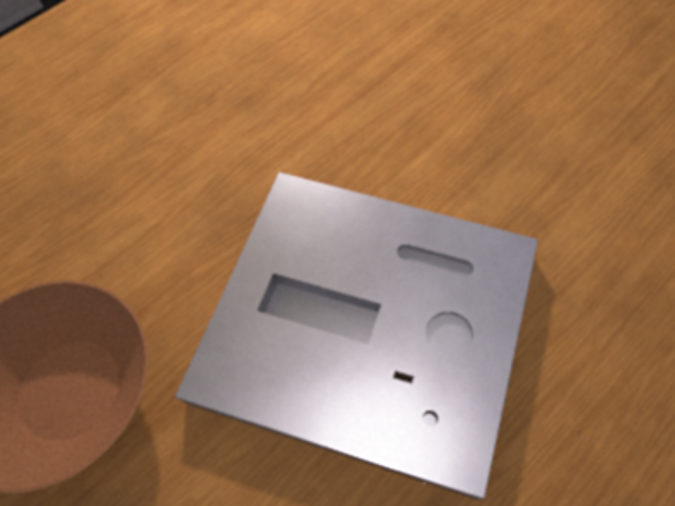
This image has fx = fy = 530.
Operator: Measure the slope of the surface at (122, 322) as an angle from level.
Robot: about 48 degrees
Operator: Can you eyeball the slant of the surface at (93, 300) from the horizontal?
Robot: about 49 degrees
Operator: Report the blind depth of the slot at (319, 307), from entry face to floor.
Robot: about 1.6 cm
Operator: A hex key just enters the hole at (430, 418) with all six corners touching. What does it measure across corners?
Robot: about 0.9 cm
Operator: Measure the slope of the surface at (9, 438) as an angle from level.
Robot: about 45 degrees
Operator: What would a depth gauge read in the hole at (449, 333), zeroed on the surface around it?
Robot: about 0.4 cm
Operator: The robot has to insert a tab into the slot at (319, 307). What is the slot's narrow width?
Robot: about 2.6 cm
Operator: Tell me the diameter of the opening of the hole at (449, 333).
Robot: about 2.7 cm
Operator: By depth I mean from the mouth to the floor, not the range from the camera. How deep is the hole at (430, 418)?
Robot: about 1.3 cm
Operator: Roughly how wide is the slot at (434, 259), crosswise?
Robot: about 1.1 cm
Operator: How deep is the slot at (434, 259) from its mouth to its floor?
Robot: about 0.5 cm
